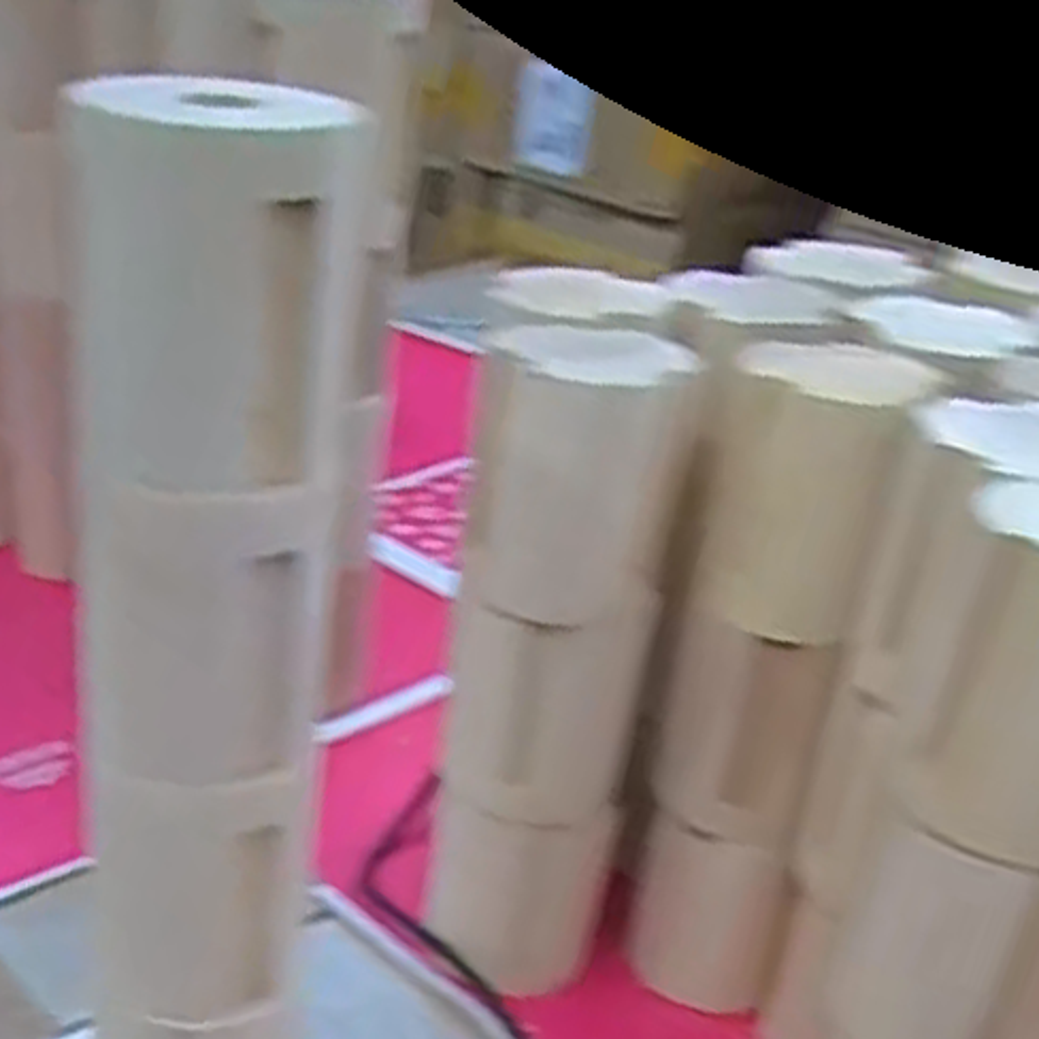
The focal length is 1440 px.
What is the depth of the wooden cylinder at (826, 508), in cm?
57.9
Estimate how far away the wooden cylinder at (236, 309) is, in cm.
40.2
